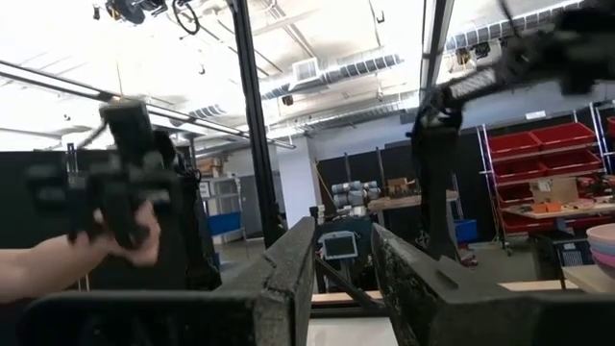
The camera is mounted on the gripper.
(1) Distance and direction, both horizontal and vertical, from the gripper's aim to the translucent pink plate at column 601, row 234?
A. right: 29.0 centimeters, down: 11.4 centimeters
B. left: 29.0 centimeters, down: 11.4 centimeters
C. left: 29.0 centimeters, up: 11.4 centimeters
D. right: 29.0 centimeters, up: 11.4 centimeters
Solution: A
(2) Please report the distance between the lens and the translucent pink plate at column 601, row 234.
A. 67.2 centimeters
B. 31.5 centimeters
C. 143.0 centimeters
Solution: B
